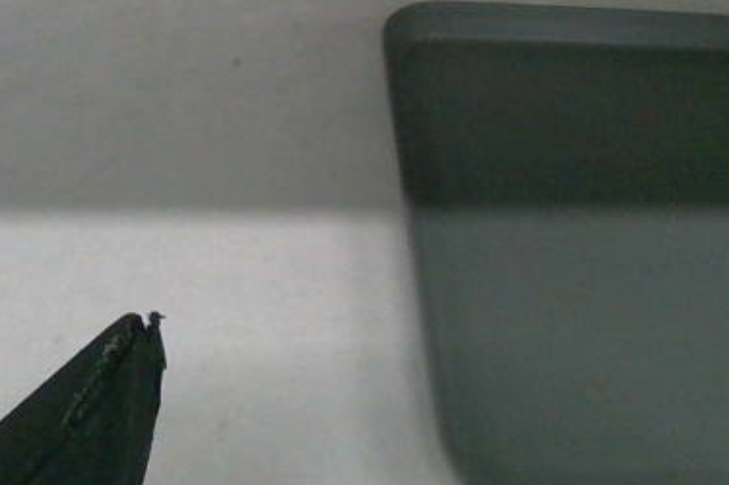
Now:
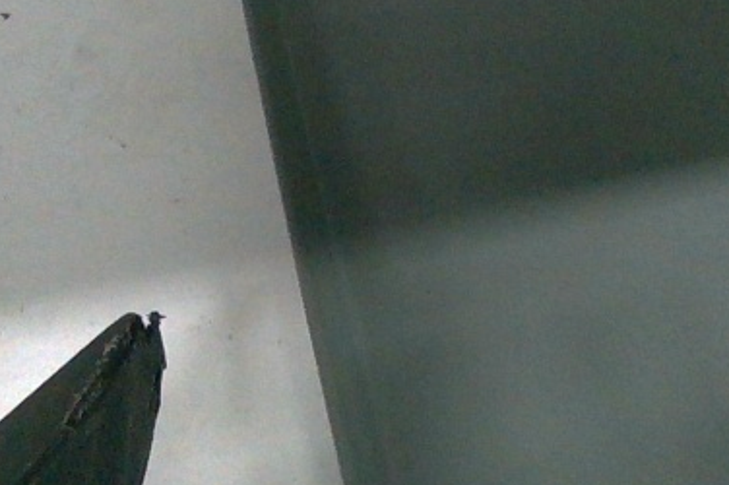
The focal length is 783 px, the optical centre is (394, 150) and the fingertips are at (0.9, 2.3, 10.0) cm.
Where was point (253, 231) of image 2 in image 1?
[376, 198]
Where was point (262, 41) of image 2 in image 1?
[396, 96]
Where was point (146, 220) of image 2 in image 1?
[315, 181]
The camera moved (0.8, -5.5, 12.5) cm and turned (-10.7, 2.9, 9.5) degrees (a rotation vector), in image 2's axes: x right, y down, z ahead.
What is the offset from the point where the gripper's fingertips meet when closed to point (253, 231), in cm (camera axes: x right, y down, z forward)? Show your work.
Same point in image 1: (376, 198)
Lens distortion: small
With the camera's turn undone = (376, 198) rotated by (10.7, -2.9, -9.5) degrees = (332, 57)
Disparity in y = 57 − 231 = -174 px
Pixels from centre = 57 − 150 = -93 px
Depth = (focal length × move down − pixels from centre × move ahead) / disparity = (783 × (-5.5) − (-93) × 12.5) / (-174) = (-4306.5 − (-1162.5)) / (-174) = -3144 / (-174) = 18.1 cm
Right of the camera = (x − centre x) × depth / focal length = (253 − 394) × 18.1 / 783 = -3.3 cm
Down from the camera = (y − centre y) × depth / focal length = (231 − 150) × 18.1 / 783 = 1.9 cm
From the fingertips = (right, down, depth) − fingertips = (-3.3, 1.9, 18.1) − (0.9, 2.3, 10.0) = (-4.2, -0.4, 8.1) cm
Would the fingertips close on that exact spot? no
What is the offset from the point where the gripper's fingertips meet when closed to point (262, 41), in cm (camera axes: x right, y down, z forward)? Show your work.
Same point in image 1: (396, 96)
Lens distortion: small
With the camera's turn undone = (396, 96) rotated by (10.7, -2.9, -9.5) degrees = (334, -50)
Disparity in y = -50 − 41 = -91 px
Pixels from centre = -50 − 150 = -200 px
Depth = (focal length × move down − pixels from centre × move ahead) / disparity = (783 × (-5.5) − (-200) × 12.5) / (-91) = (-4306.5 − (-2500)) / (-91) = -1806.5 / (-91) = 19.9 cm
Right of the camera = (x − centre x) × depth / focal length = (262 − 394) × 19.9 / 783 = -3.4 cm
Down from the camera = (y − centre y) × depth / focal length = (41 − 150) × 19.9 / 783 = -2.8 cm
From the fingertips = (right, down, depth) − fingertips = (-3.4, -2.8, 19.9) − (0.9, 2.3, 10.0) = (-4.3, -5.1, 9.9) cm
Would the fingertips close on that exact spot? no
